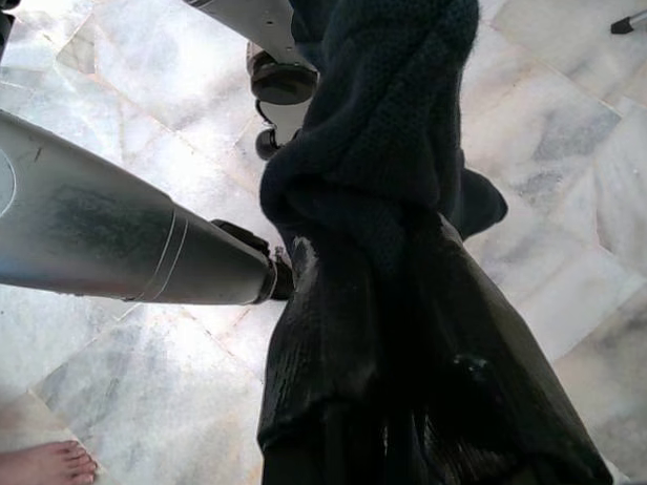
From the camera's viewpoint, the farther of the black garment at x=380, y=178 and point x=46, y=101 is point x=46, y=101.
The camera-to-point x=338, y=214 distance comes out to 0.07 meters.
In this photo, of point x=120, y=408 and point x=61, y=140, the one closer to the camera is point x=61, y=140.
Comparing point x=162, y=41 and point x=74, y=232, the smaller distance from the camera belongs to point x=74, y=232.
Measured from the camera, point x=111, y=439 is 0.79 meters away.
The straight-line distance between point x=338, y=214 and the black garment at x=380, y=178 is 0.01 meters.
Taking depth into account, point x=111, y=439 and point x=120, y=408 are 0.06 meters apart.
